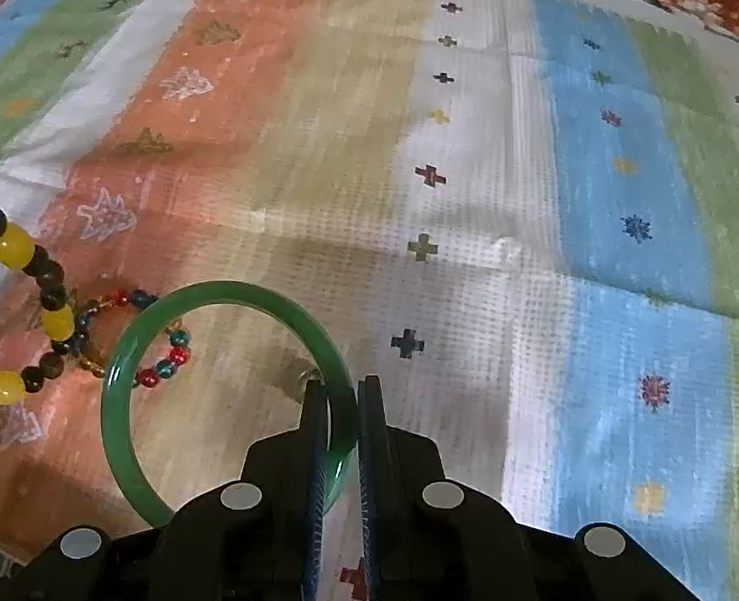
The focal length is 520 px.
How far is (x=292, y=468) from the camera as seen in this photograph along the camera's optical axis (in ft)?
0.293

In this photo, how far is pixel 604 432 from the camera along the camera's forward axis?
23.9 centimetres

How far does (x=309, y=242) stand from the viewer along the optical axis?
0.930ft

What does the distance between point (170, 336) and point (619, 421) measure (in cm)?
23.6

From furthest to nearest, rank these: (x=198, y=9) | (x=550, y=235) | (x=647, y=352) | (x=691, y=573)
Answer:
(x=198, y=9)
(x=550, y=235)
(x=647, y=352)
(x=691, y=573)

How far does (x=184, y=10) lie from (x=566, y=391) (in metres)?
0.441

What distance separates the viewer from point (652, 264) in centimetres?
29.3

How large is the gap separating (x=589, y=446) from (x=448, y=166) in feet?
0.617

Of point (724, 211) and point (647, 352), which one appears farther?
point (724, 211)

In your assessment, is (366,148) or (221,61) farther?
(221,61)

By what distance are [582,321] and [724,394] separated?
0.107 meters

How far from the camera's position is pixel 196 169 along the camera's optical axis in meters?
0.305

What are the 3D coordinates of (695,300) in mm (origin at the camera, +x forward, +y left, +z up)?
(283, -208, -3)

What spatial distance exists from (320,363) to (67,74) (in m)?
0.392

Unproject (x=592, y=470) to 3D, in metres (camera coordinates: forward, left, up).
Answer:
(0.229, -0.110, -0.085)

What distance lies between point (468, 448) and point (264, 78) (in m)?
0.294

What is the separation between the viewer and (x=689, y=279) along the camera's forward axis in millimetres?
291

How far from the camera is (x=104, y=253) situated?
27.2 centimetres

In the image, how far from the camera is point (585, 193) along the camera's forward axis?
0.318 meters

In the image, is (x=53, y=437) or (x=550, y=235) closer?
(x=53, y=437)

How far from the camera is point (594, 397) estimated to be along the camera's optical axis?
247mm

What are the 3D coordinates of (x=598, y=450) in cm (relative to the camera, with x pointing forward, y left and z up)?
(23.4, -11.5, -7.6)

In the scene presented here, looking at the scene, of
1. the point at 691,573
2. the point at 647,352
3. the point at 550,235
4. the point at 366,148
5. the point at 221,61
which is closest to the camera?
the point at 691,573
